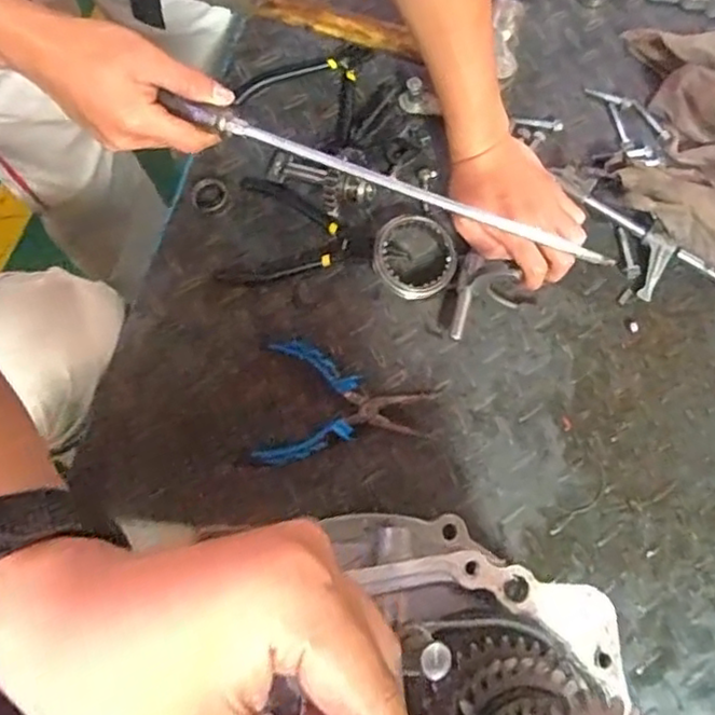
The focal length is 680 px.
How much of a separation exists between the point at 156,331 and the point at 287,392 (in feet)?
0.40

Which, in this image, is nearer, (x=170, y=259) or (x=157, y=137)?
(x=157, y=137)

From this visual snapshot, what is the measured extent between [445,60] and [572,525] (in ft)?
1.23

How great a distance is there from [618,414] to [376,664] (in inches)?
15.47

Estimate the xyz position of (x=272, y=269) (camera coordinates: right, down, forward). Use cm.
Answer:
(-7.2, -8.1, 60.4)

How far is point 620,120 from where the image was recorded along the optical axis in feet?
1.98

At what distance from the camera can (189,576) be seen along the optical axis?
232 mm

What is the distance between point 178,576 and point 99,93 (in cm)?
34.7

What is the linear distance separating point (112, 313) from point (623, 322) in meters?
0.44

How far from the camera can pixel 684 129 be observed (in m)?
0.59

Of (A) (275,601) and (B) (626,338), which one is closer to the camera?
(A) (275,601)

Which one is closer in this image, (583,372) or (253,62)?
(583,372)

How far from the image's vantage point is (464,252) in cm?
58.1

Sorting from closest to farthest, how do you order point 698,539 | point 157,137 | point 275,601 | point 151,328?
1. point 275,601
2. point 157,137
3. point 698,539
4. point 151,328

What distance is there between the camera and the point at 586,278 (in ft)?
1.87

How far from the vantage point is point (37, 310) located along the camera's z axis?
57.6 centimetres

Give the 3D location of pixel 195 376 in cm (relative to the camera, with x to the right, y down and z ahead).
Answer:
(-13.1, 1.1, 60.2)

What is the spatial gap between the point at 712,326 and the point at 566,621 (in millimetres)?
325

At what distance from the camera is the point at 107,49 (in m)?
0.45

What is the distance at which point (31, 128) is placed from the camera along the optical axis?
68.7 centimetres

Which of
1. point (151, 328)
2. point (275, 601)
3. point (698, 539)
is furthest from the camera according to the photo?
point (151, 328)

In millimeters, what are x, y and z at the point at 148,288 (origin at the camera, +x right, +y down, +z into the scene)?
(-175, -64, 606)

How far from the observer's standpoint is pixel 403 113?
621 millimetres
